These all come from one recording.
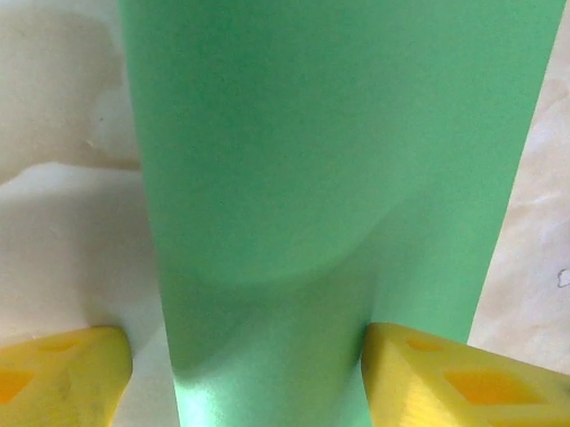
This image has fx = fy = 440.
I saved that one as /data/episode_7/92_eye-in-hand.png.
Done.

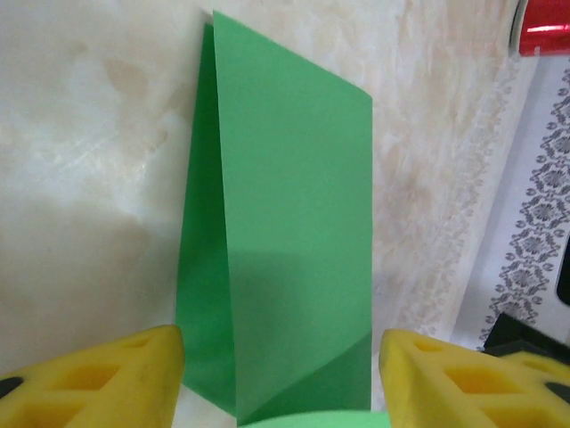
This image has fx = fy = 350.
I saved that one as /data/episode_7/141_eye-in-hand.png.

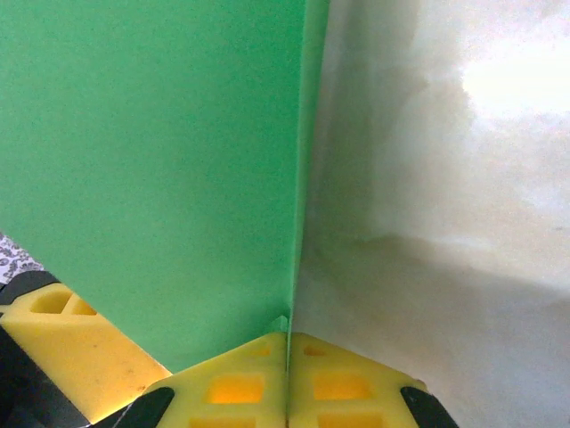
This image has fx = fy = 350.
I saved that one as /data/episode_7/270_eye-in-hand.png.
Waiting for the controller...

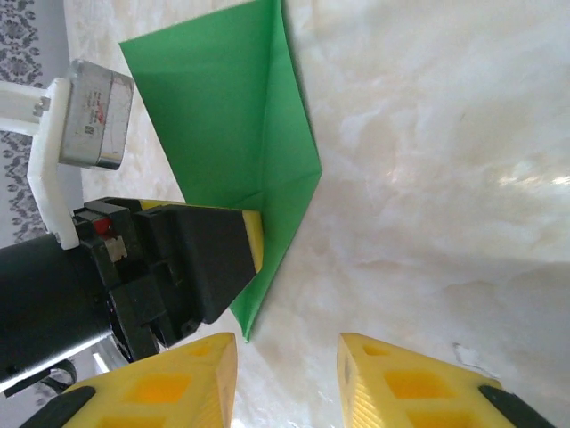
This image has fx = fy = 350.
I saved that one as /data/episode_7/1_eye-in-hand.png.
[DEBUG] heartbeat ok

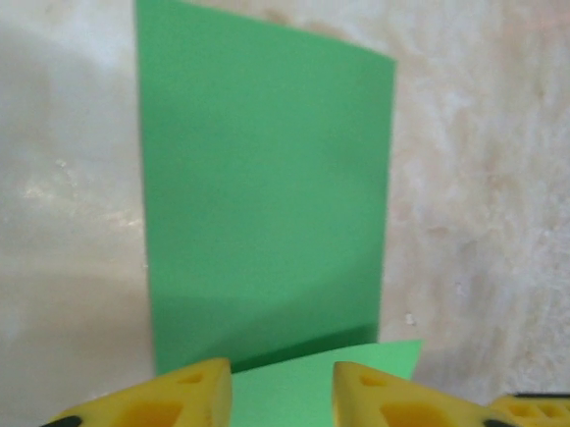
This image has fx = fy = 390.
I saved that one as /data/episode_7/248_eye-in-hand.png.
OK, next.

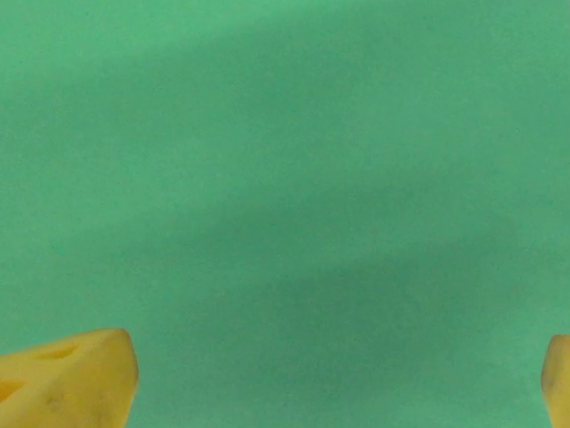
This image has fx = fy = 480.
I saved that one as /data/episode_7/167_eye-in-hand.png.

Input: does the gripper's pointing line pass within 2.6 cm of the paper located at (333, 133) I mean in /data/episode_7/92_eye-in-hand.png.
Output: No.
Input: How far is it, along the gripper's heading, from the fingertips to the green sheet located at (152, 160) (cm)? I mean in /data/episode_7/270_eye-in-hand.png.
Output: 0.9 cm.
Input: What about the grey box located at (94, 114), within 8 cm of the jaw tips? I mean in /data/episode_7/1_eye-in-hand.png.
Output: No.
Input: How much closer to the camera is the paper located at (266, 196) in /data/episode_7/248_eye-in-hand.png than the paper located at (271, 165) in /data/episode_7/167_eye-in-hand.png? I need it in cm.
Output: 2.3 cm.
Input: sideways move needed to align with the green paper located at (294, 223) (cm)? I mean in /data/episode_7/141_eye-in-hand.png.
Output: Right 0.4 cm.
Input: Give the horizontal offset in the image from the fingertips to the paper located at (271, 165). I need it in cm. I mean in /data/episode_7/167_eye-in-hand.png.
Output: Left 2.1 cm.
